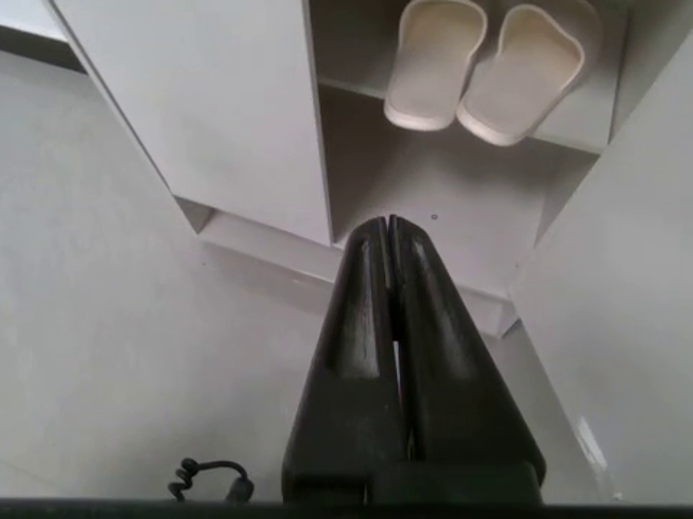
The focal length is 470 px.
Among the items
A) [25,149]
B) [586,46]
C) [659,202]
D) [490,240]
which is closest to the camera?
[659,202]

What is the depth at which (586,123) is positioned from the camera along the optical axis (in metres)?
0.496

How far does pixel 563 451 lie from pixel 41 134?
46.30 inches

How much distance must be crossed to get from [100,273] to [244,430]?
40.4cm

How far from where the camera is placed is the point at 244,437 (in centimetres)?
76.5

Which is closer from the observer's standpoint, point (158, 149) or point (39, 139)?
point (158, 149)

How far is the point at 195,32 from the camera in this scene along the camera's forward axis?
1.438 ft

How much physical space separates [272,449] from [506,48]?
0.649 m

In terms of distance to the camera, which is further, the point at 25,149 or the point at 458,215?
the point at 25,149

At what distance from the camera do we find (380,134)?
788 millimetres

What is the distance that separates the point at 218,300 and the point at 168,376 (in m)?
0.152

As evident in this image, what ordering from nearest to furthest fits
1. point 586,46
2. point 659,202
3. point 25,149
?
point 659,202, point 586,46, point 25,149

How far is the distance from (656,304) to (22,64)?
4.379ft

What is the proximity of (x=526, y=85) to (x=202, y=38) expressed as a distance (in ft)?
1.078

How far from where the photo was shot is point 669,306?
0.375 m

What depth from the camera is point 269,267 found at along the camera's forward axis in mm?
878

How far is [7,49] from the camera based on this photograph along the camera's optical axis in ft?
3.702

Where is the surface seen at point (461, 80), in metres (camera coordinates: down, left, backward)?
(-0.192, -0.122, -0.505)

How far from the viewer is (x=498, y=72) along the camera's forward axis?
0.504m

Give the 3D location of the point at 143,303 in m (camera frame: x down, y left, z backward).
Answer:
(0.078, 0.363, -0.864)

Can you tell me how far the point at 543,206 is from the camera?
0.716m

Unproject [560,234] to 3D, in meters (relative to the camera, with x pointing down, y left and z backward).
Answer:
(-0.027, -0.229, -0.505)

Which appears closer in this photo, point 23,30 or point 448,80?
point 448,80
